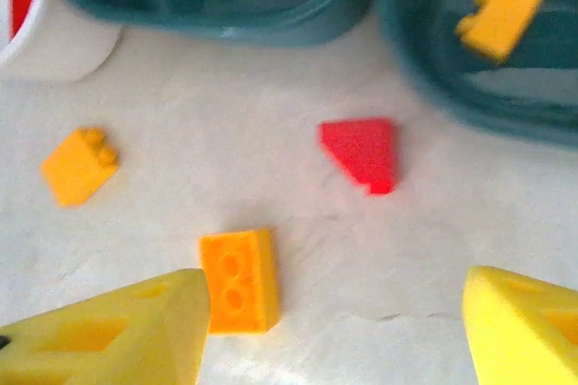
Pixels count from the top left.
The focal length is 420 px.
Input: Horizontally in the frame, is the yellow-orange lego near column 238, row 261 to the right or left of the hand?
Output: left
Input: Which way — right or left — should the gripper move to back off from the dark teal plastic tub near column 554, row 94?
Output: left
Input: To back the gripper away from the yellow lego near column 83, row 162 along the image's horizontal axis, should it move left or right?
Output: right
Input: in this photo, which way does the dark teal plastic tub near column 554, row 94 have to slide to end up at the red plastic brick near column 359, row 145: right or left?
Output: left
Input: Is 5 centimeters of forward travel enough to carry the fingertips beyond the point where they line up with the dark teal plastic tub near column 554, row 94? Write 1 for yes and 0 for no.
Output: 0
Input: With the yellow lego near column 83, row 162 as the reference, is the yellow-orange lego near column 238, row 261 down or up on screen?
Output: down
Input: Image-space vertical direction needed to move the yellow-orange lego near column 238, row 261 onto the red plastic brick near column 359, row 145: up or down?
Output: up
Input: is the yellow lego near column 83, row 162 down or up from the dark teal plastic tub near column 554, row 94 in the photo? one word answer
Output: down
